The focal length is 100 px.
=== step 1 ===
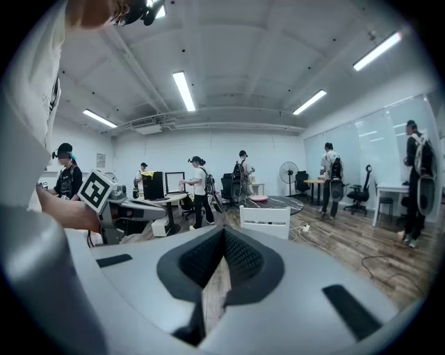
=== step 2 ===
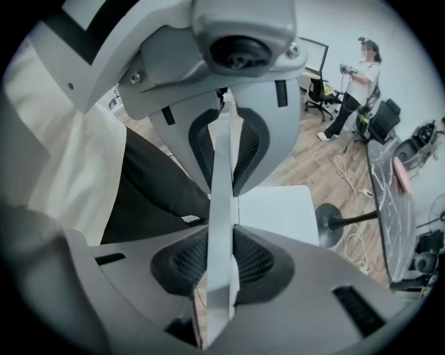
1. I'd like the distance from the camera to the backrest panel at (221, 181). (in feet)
About 0.3 feet
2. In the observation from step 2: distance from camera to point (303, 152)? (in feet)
About 3.6 feet
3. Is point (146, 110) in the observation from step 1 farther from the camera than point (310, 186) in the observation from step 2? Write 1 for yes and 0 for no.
1
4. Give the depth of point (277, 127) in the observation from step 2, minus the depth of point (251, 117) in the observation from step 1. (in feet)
-11.7 feet
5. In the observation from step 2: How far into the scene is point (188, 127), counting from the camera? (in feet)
About 0.3 feet
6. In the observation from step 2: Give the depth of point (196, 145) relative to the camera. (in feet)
About 0.3 feet
